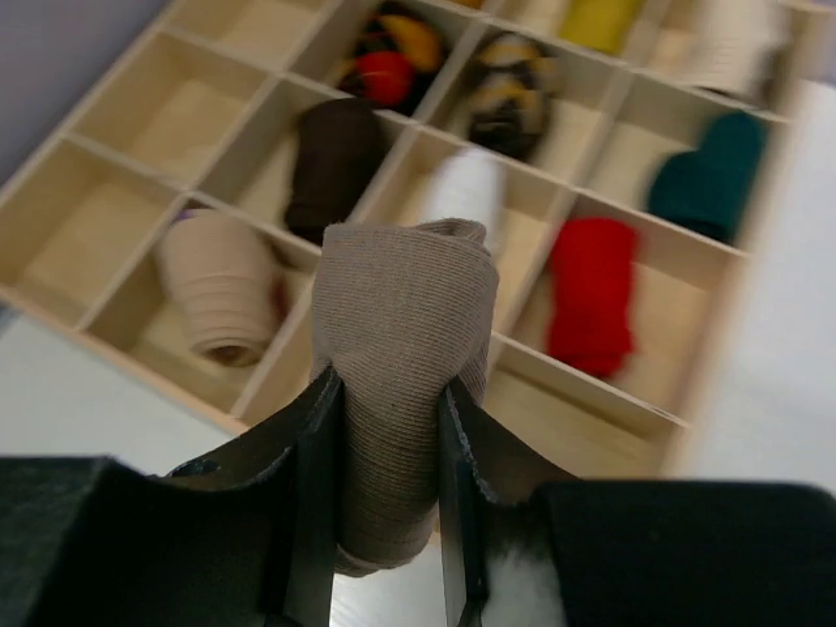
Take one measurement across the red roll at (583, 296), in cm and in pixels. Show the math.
Physical span ≈ 4.3 cm
Edges: (555, 296), (630, 298)
Apparent span = √((630 - 555)² + (298 - 296)²) = 75 px
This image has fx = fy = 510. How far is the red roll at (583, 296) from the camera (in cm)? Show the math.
Depth = focal length × physical span / apparent span = 510 × 4.3 / 75 = 29.2 cm
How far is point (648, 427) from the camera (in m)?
0.298
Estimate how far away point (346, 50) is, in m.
0.404
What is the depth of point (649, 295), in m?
0.340
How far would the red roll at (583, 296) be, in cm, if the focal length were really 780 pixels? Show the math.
Depth = focal length × physical span / apparent span = 780 × 4.3 / 75 = 44.7 cm
